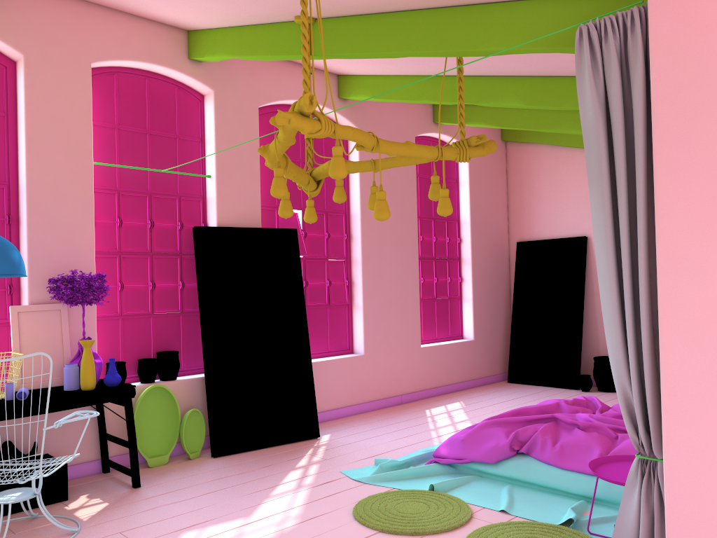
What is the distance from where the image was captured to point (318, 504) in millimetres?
4481

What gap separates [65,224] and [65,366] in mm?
1242

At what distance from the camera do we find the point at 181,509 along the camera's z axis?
4.44 m

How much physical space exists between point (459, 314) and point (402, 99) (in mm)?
3819

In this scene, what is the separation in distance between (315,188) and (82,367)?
2250mm

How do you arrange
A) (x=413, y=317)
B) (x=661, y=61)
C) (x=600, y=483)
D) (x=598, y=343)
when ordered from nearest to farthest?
(x=661, y=61) → (x=600, y=483) → (x=413, y=317) → (x=598, y=343)

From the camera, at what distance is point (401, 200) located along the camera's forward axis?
8.28 m

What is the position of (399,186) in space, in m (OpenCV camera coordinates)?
(0.54, -1.19, 8.26)

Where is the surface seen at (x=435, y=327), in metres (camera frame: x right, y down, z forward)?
(1.13, 0.75, 9.06)

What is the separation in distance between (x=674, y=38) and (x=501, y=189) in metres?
7.46

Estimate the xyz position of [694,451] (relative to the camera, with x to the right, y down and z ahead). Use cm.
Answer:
(138, 72, 255)

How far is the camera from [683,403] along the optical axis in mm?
2576

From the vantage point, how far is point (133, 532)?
4036 millimetres

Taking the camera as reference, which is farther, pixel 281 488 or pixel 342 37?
pixel 281 488

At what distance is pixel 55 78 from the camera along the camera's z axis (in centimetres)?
526

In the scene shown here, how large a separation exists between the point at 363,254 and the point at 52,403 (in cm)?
414

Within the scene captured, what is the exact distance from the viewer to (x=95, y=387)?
494 cm

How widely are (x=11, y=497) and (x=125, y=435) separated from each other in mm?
1679

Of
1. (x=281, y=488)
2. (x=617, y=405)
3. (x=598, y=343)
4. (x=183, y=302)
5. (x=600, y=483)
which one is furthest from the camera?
(x=598, y=343)

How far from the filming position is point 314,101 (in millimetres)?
3061

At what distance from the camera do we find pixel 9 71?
519 centimetres

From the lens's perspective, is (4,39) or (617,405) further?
(617,405)

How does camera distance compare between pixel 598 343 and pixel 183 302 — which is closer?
pixel 183 302
